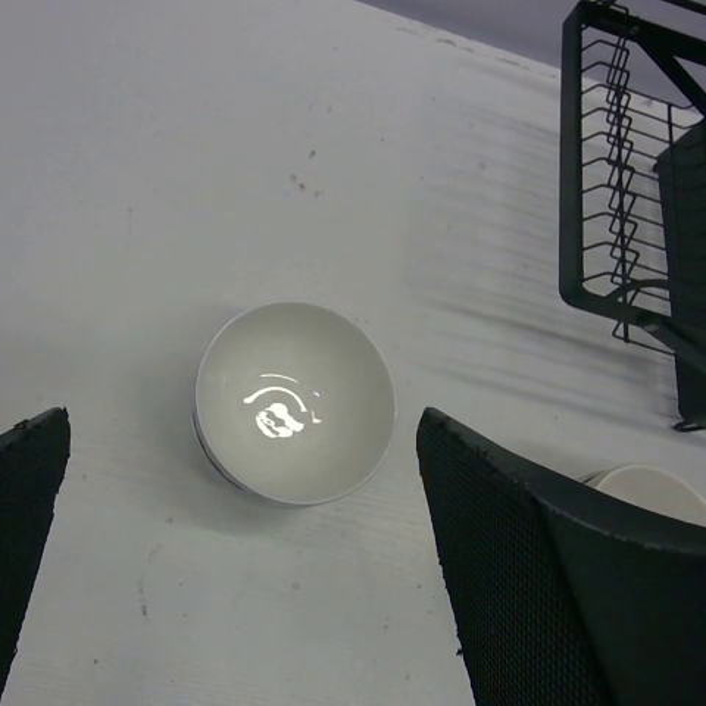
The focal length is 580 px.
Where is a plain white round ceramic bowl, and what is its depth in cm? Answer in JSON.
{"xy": [296, 400], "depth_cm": 38.1}
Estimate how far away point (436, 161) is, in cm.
51.9
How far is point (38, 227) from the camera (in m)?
0.424
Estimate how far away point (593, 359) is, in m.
0.478
